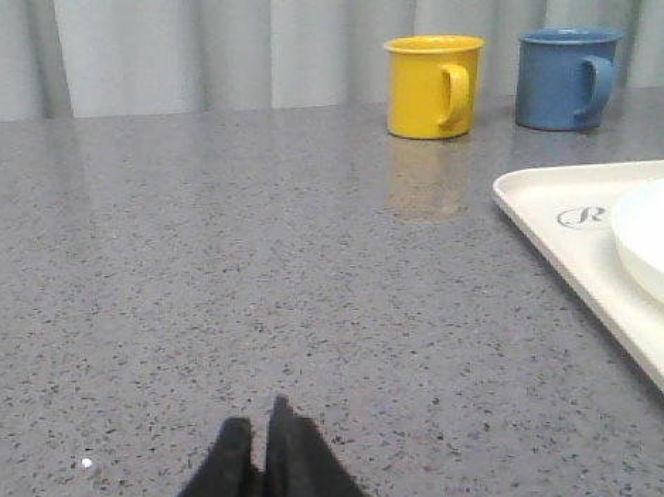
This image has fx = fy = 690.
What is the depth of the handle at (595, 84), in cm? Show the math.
True span: about 4.0 cm
Edge pixels: (590, 113), (601, 58)
Apparent span = sqrt((601 - 590)^2 + (113 - 58)^2) = 56 px
Depth = focal length * true span / apparent span = 690 * 4.0 / 56 = 49.3 cm
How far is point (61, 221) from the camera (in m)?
0.425
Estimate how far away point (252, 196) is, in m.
0.450
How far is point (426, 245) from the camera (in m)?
0.365
